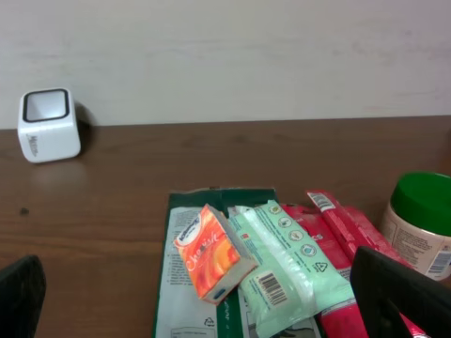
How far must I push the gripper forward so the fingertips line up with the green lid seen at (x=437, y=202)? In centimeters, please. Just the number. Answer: 14.8
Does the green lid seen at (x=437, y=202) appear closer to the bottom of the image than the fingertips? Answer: no
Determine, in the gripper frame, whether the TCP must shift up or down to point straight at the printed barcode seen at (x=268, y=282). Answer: down
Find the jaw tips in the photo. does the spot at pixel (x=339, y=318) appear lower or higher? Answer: lower
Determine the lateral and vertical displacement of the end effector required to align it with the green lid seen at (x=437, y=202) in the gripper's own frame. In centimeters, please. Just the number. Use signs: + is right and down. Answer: (20.5, 6.1)
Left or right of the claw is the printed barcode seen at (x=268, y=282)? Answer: right
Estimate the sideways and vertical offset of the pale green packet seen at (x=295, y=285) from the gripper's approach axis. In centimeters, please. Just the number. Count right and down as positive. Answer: (8.1, 11.3)
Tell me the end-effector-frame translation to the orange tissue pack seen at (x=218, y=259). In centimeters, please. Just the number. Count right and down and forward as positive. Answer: (2.1, 9.9, 12.2)
